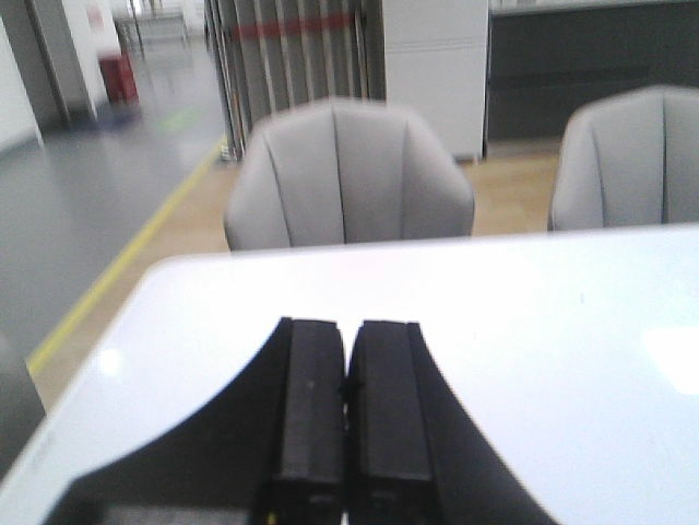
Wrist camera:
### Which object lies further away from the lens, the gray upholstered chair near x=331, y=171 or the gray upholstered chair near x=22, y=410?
The gray upholstered chair near x=331, y=171.

